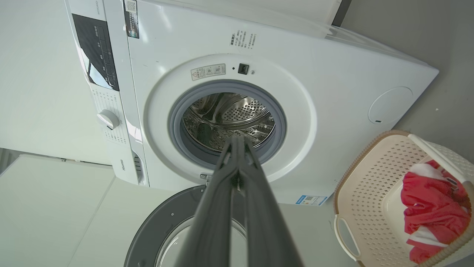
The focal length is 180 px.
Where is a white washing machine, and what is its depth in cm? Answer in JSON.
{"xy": [208, 71], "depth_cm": 41.8}
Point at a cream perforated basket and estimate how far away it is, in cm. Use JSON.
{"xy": [369, 207], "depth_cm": 52.3}
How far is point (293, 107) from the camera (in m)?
0.481
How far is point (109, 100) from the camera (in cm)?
45.7
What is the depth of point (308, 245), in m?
0.876
